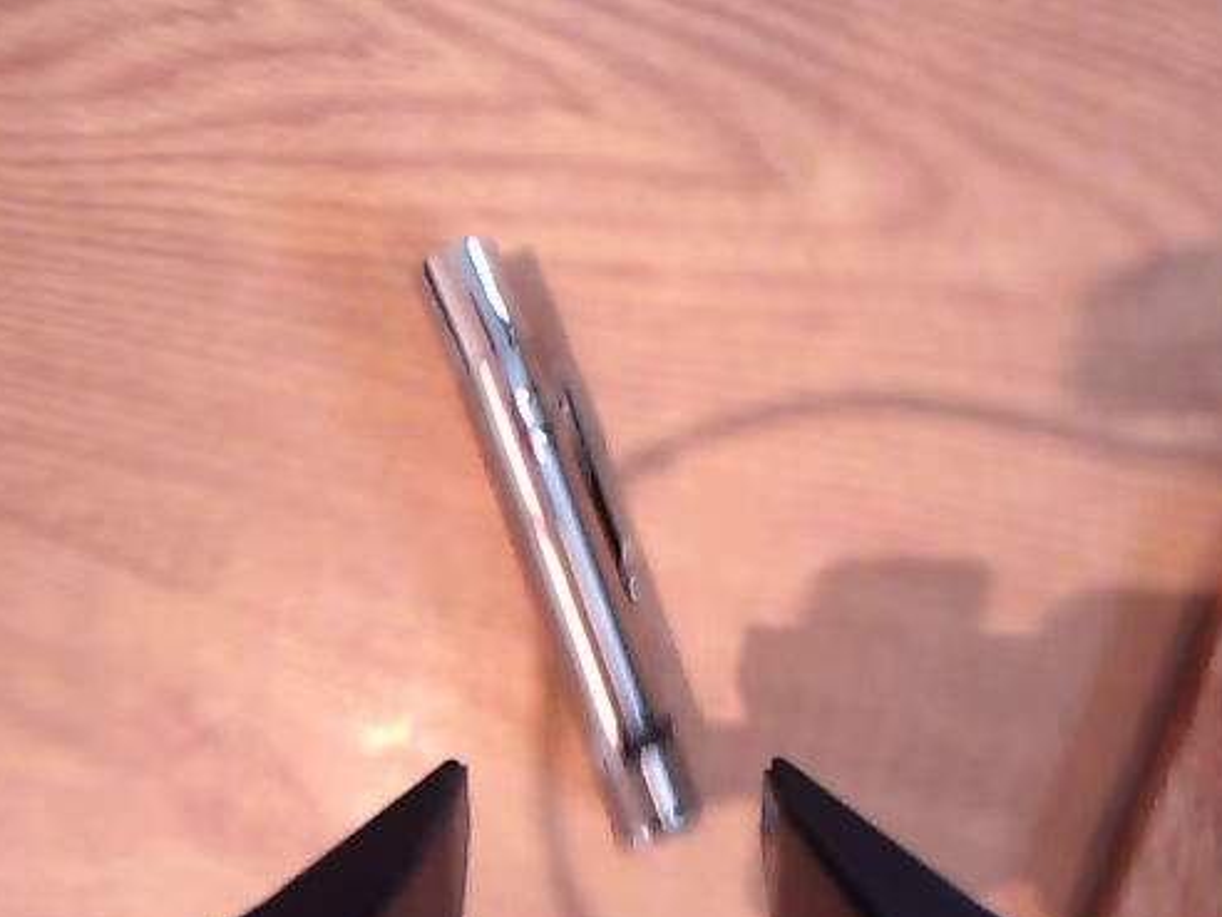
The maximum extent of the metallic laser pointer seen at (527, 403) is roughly 11.3 centimeters.
